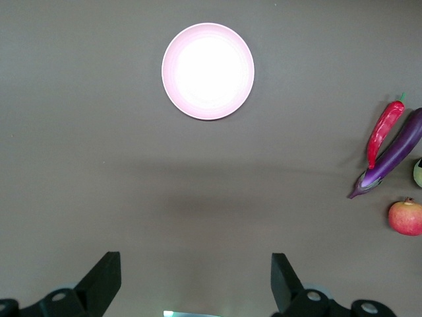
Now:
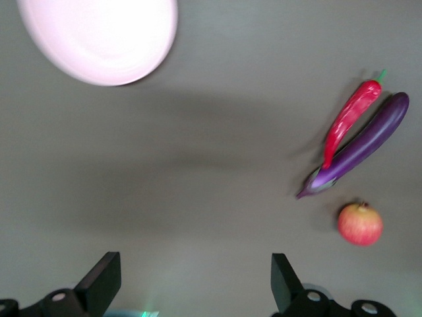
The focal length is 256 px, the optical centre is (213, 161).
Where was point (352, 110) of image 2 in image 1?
[384, 124]
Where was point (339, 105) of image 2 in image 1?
[373, 122]
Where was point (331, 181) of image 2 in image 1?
[377, 180]
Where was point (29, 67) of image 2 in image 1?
[154, 113]
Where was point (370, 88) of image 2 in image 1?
[395, 106]
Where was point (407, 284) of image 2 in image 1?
out of view
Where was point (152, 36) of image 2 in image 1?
[237, 86]
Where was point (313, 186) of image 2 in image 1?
[362, 186]
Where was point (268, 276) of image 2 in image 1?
[332, 275]
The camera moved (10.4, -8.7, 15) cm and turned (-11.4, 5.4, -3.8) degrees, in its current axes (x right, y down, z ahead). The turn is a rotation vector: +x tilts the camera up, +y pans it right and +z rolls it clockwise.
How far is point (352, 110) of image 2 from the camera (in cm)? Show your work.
In image 1: (384, 124)
Lens distortion: small
Corrected for the turn = (384, 124) rotated by (11.4, -5.4, 3.8) degrees = (361, 84)
Disparity in y = 84 - 110 = -26 px
Pixels from centre = 84 - 161 = -77 px
Depth = (focal length · move down - pixels from centre · move ahead) / disparity = (256 · (-8.7) - (-77) · 15) / (-26) = (-2227.2 - (-1155)) / (-26) = -1072.2 / (-26) = 41.2 cm
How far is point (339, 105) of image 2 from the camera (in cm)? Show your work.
In image 1: (373, 122)
Lens distortion: small
Corrected for the turn = (373, 122) rotated by (11.4, -5.4, 3.8) degrees = (351, 81)
Disparity in y = 81 - 105 = -24 px
Pixels from centre = 81 - 161 = -80 px
Depth = (focal length · move down - pixels from centre · move ahead) / disparity = (256 · (-8.7) - (-80) · 15) / (-24) = (-2227.2 - (-1200)) / (-24) = -1027.2 / (-24) = 42.8 cm
